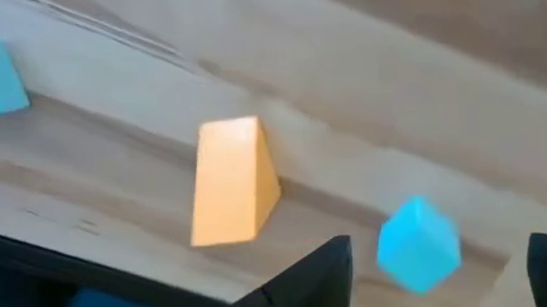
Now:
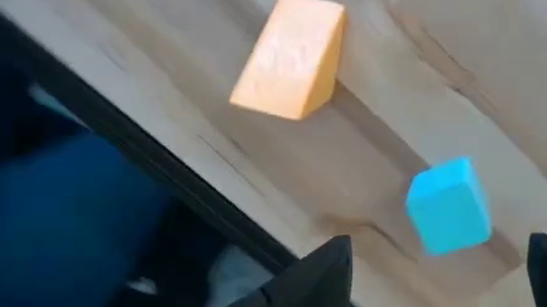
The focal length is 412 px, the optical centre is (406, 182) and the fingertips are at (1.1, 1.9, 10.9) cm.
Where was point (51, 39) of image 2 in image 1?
[34, 237]
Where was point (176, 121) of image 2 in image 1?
[168, 261]
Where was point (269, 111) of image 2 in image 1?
[229, 238]
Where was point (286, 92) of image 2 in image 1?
[236, 211]
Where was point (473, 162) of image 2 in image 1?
[424, 198]
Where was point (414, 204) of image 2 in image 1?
[386, 254]
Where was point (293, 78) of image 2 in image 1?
[237, 196]
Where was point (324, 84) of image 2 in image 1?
[267, 188]
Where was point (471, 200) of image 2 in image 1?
[431, 236]
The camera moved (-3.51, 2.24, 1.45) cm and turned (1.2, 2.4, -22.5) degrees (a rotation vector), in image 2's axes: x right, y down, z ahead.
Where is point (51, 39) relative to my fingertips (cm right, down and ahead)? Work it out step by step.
In image 1: (34, 237)
Lens distortion: small
With the camera's turn undone = (34, 237) rotated by (-1.2, -2.4, 22.5) degrees = (8, 92)
Disparity in y = 92 − 39 = 53 px
Pixels from centre = 92 − 182 = -90 px
Depth = (focal length × move down − pixels from centre × move ahead) ÷ disparity = (412 × 2.24 − (-90) × 1.45) ÷ 53 = (922.88 − (-130.5)) ÷ 53 = 1053.38 ÷ 53 = 19.9 cm
Right of the camera ≈ -17.5 cm
Down from the camera ≈ -7.0 cm
From the fingertips = (right, down, depth) − fingertips = (-17.5, -7.0, 19.9) − (1.1, 1.9, 10.9) = (-18.6, -8.9, 9.0) cm
Between the fingers? no
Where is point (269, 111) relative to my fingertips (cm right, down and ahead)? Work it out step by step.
In image 1: (229, 238)
Lens distortion: small
With the camera's turn undone = (229, 238) rotated by (-1.2, -2.4, 22.5) degrees = (198, 171)
Disparity in x = 198 − 269 = -71 px
Pixels from centre = 198 − 406 = -208 px
Depth = (focal length × move right − pixels from centre × move ahead) ÷ disparity = (412 × (-3.51) − (-208) × 1.45) ÷ (-71) = (-1446.12 − (-301.6)) ÷ (-71) = -1144.52 ÷ (-71) = 16.1 cm
Right of the camera = (x − centre x) × depth ÷ focal length = (269 − 406) × 16.1 ÷ 412 = -5.4 cm
Down from the camera = (y − centre y) × depth ÷ focal length = (111 − 182) × 16.1 ÷ 412 = -2.8 cm
From the fingertips = (right, down, depth) − fingertips = (-5.4, -2.8, 16.1) − (1.1, 1.9, 10.9) = (-6.5, -4.7, 5.2) cm
Between the fingers? no
